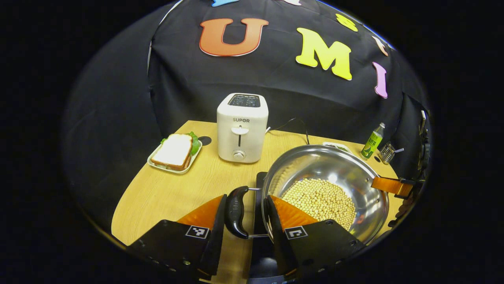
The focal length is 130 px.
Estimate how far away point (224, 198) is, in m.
0.135
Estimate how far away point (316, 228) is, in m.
0.061
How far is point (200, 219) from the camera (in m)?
0.085
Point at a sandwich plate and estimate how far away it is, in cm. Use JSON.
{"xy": [193, 157], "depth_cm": 32.5}
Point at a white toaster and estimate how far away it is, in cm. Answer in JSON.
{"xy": [242, 109], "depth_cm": 26.4}
